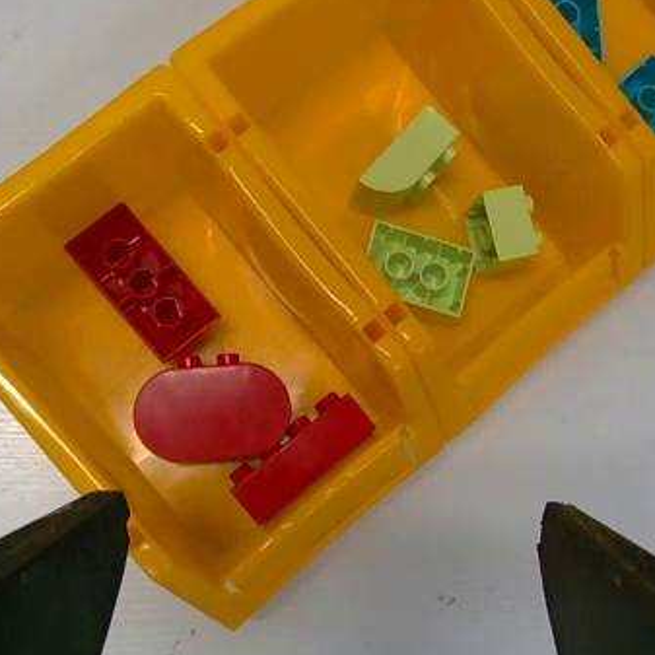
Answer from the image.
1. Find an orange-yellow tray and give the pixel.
(x=30, y=201)
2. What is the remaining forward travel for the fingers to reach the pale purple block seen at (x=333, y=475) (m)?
not visible
